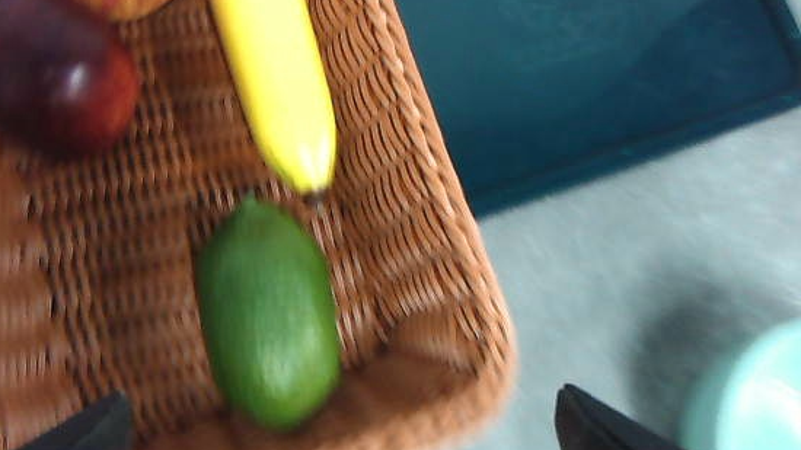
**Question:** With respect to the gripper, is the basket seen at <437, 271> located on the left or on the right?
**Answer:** right

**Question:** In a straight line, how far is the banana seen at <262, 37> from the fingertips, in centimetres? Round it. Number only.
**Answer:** 19

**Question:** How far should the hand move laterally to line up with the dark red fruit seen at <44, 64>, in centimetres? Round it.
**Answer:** left 10

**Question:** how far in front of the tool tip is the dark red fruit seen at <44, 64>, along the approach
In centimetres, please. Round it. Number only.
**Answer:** 13

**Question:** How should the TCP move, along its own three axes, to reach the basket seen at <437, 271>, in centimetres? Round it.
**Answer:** right 4, down 3, forward 13

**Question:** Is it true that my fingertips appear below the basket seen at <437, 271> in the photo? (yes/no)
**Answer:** Yes

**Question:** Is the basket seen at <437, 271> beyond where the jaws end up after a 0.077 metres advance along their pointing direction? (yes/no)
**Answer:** Yes

